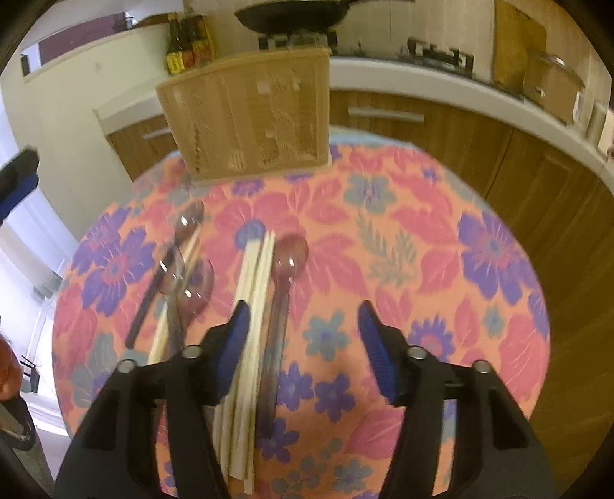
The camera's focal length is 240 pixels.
Input: What distance separates the surface at (430, 102) from the camera in centimetres? Digits only.
Output: 32.4
Input: What distance separates the surface at (321, 211) from the camera in centimetres? Digits only.
Output: 23.4
Input: What distance separates the surface at (448, 423) from the camera in centimetres? Digits only.
Output: 11.0
Input: What distance separates the surface at (302, 217) from the camera in centimetres? Digits only.
Output: 23.0
